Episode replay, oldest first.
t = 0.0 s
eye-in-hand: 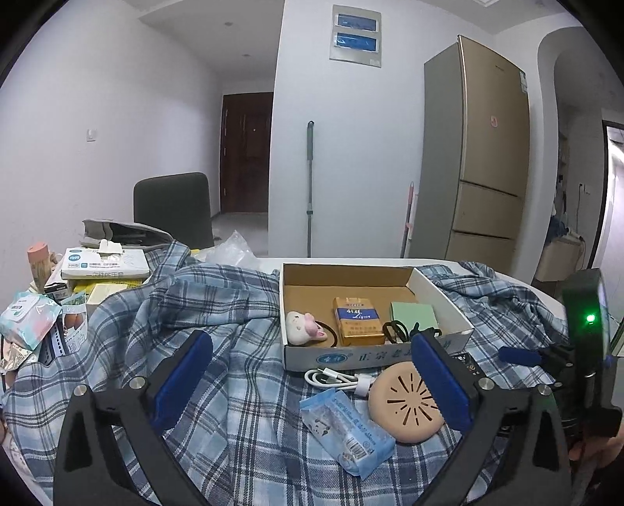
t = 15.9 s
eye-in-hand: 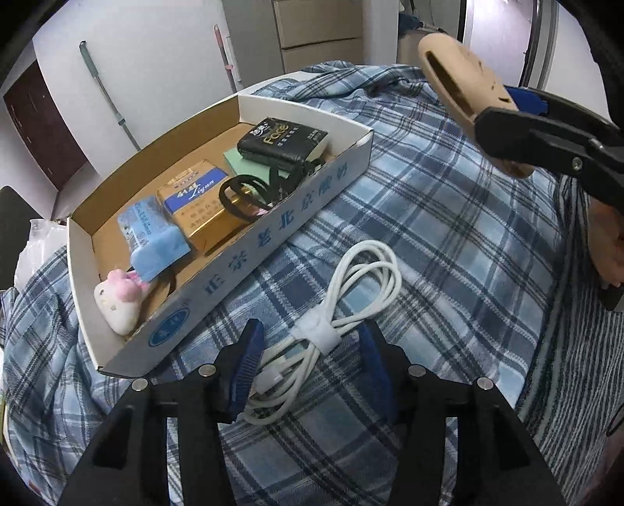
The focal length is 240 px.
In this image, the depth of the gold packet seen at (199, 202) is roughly 15 centimeters.
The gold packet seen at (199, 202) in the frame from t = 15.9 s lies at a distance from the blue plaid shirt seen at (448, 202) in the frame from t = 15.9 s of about 19 centimeters.
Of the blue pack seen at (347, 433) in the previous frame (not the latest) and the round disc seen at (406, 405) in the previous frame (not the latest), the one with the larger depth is the round disc.
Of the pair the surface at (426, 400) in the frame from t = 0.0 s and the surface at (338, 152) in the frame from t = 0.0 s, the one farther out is the surface at (338, 152) in the frame from t = 0.0 s.
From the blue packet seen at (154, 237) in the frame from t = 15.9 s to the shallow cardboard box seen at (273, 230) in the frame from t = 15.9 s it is 8 centimeters.
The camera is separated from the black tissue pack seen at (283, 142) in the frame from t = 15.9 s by 17 centimeters.
